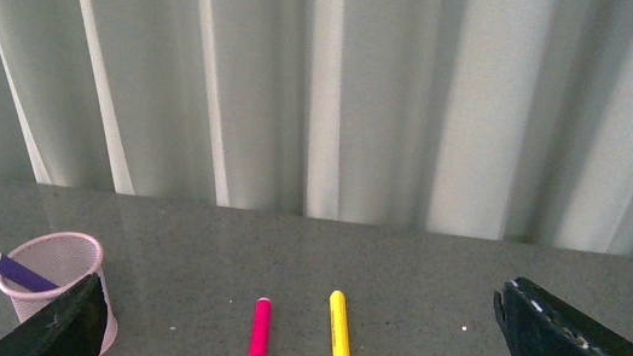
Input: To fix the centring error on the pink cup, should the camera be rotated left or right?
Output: left
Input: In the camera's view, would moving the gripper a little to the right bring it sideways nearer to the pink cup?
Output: no
